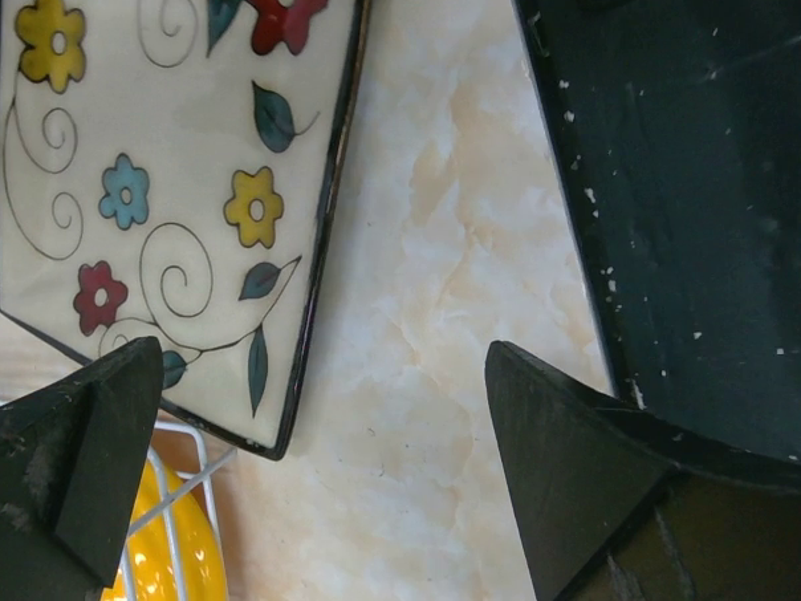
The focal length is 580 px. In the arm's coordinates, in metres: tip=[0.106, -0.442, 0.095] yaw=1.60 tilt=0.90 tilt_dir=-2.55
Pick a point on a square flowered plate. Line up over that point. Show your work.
Square flowered plate: at (179, 66)
Spot straight below the gripper: (436, 309)
Offset right in the picture ≈ -0.114 m
Offset up in the picture ≈ 0.097 m
Picture right, in the arm's axes = (cos(yaw), sin(yaw)) = (cos(1.60), sin(1.60)) = (-0.029, 1.000)
Picture up, in the arm's axes = (-sin(yaw), cos(yaw)) = (-1.000, -0.029)
Move = offset right · picture right + offset up · picture up = -0.114 · (-0.029, 1.000) + 0.097 · (-1.000, -0.029) = (-0.094, -0.117) m
Goal = tip + move = (0.106, -0.442) + (-0.094, -0.117) = (0.012, -0.559) m
Length of the move = √((-0.094)² + (-0.117)²) = 0.150 m
Already lined up (within 0.02 m)? 0.150 ≥ 0.02, so no
